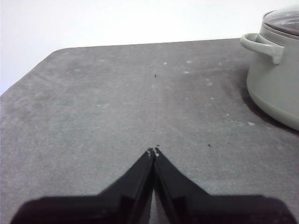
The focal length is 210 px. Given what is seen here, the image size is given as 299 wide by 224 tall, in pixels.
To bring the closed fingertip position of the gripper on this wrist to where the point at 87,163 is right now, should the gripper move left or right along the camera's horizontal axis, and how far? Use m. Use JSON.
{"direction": "left", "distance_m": 0.090}

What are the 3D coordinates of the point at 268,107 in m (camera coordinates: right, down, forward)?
(0.183, -0.007, 0.338)

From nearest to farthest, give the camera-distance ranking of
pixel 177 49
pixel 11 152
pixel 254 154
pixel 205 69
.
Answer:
1. pixel 254 154
2. pixel 11 152
3. pixel 205 69
4. pixel 177 49

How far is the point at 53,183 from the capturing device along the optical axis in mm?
270

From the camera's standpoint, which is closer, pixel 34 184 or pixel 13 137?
pixel 34 184

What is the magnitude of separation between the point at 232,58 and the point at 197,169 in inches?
16.04

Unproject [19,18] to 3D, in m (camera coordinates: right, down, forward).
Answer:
(-0.432, -0.306, 0.687)

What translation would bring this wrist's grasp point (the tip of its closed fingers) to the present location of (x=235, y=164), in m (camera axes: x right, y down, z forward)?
(0.107, 0.041, 0.144)

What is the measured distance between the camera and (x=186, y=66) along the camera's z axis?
1.819 feet

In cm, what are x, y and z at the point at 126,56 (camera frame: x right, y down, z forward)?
(-7.9, -17.0, 64.4)

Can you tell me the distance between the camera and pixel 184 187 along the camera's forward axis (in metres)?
0.08

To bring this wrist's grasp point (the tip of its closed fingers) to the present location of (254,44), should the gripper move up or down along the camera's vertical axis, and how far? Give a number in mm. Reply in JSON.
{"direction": "up", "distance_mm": 123}

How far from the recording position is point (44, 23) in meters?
0.70

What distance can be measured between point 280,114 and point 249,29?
1.722 ft

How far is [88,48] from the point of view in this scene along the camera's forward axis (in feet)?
2.39

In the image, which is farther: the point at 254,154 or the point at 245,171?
the point at 254,154

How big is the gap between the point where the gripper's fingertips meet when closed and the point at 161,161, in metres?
0.02

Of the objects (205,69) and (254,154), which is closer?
(254,154)

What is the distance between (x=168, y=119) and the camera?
1.200 feet

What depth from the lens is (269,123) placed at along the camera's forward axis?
34.1 cm

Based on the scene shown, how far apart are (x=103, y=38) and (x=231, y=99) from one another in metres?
0.51

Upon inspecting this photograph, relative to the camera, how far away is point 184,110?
385 millimetres

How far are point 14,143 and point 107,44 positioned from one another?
50.1 cm

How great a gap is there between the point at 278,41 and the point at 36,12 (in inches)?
27.74

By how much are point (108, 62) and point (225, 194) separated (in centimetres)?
48.3

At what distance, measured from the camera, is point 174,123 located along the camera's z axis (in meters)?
0.36

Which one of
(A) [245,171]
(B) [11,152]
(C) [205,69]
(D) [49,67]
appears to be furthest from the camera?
(D) [49,67]
